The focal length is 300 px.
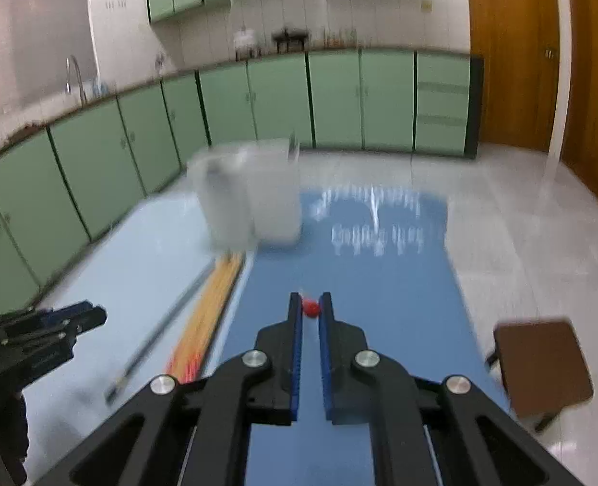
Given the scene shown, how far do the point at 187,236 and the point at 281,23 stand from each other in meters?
2.454

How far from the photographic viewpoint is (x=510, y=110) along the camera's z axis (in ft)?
6.083

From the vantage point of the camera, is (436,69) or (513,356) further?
(436,69)

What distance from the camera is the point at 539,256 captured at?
995 millimetres

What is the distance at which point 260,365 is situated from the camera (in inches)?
2.77

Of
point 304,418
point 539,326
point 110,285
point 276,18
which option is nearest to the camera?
point 304,418

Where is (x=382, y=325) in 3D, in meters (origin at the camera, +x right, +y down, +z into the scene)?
(0.086, 0.087, 0.291)

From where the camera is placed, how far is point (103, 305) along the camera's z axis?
1.146ft

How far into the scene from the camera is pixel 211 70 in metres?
1.971

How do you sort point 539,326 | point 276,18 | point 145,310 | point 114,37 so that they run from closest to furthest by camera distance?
point 145,310 → point 539,326 → point 114,37 → point 276,18

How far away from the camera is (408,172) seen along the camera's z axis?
5.696ft

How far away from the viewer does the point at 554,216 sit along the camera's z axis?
1.191 meters

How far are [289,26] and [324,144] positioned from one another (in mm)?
1009

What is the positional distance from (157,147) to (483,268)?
2031 mm

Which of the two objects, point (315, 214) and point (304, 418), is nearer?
point (304, 418)

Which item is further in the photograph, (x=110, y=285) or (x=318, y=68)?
(x=318, y=68)

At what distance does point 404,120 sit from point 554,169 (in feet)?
4.586

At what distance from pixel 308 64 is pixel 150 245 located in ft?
5.968

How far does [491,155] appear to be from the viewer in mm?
1911

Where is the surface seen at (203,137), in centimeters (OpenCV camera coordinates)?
(-81.5, -88.0, 228.1)

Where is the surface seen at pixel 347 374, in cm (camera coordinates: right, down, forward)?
(1.2, 3.4, 7.0)

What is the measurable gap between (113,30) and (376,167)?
7.890 ft

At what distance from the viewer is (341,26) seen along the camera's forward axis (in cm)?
192.2
